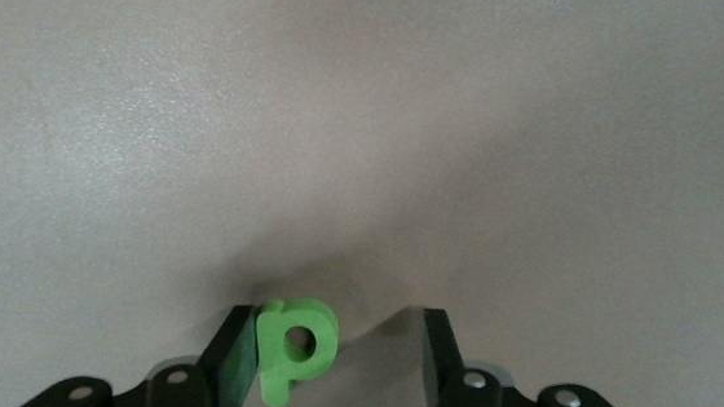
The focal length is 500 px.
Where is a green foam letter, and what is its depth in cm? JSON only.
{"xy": [286, 365], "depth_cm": 15.4}
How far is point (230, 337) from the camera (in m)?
0.136
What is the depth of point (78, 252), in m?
0.153
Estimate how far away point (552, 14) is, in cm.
14.7
